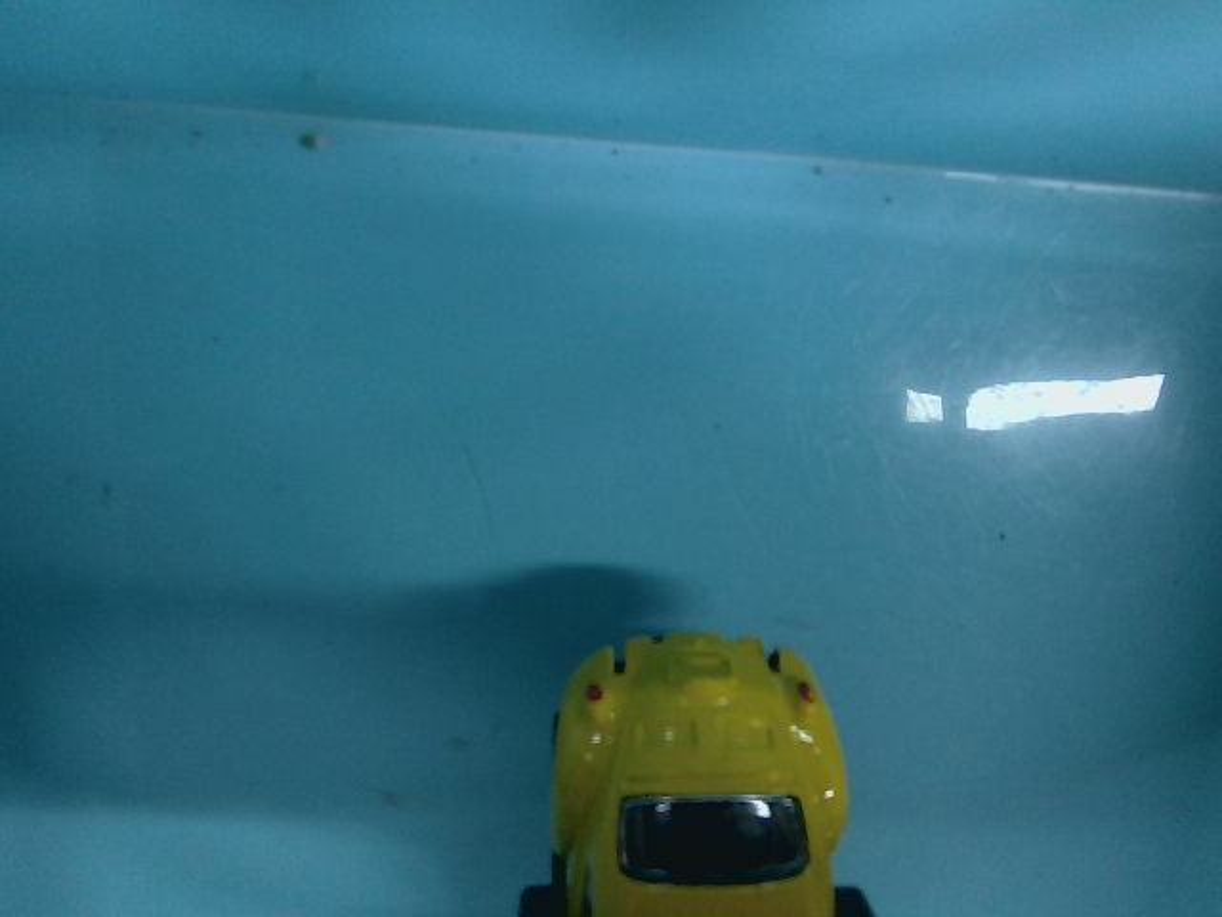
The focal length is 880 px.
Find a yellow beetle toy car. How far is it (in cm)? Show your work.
Position in the image: (701, 774)
Edges: (554, 775), (844, 775)
Apparent size = 844 − 554 = 290 px
Physical size ≈ 4.2 cm
Depth = focal length × physical size / apparent size = 880 × 4.2 / 290 = 12.7 cm
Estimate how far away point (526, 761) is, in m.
0.177
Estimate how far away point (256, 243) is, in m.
0.151
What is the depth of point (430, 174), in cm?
15.0
